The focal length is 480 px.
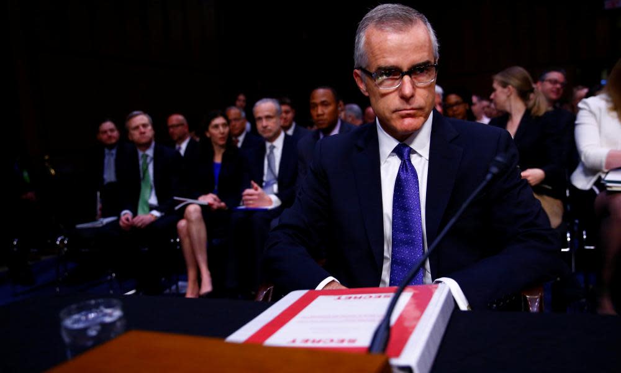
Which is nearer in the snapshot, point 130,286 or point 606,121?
point 606,121

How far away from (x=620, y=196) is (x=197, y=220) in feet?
9.35

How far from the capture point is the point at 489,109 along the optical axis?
22.3ft

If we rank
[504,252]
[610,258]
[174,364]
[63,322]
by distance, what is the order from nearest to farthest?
[174,364] < [63,322] < [504,252] < [610,258]

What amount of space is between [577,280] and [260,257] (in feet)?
7.41

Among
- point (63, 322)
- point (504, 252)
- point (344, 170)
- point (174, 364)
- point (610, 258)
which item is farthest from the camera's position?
point (610, 258)

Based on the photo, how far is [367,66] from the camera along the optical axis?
4.70 ft

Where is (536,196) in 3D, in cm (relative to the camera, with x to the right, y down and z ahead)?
(138, 6, 293)

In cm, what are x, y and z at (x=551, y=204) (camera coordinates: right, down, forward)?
(147, 11, 294)

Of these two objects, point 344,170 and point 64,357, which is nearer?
point 64,357

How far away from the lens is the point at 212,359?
22.6 inches

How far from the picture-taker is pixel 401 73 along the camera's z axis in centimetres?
138

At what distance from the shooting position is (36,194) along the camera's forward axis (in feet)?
17.3

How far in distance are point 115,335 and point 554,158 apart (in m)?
3.01

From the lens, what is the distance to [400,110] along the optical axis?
1404mm

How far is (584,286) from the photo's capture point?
10.5 feet

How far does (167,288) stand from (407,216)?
11.1ft

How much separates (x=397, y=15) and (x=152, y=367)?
117 centimetres

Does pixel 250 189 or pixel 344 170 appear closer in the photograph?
pixel 344 170

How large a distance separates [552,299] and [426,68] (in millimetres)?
2204

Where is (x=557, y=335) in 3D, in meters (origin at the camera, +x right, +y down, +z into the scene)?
(0.39, 0.24, 0.76)

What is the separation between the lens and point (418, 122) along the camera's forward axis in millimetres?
1401

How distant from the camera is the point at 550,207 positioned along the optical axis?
293cm
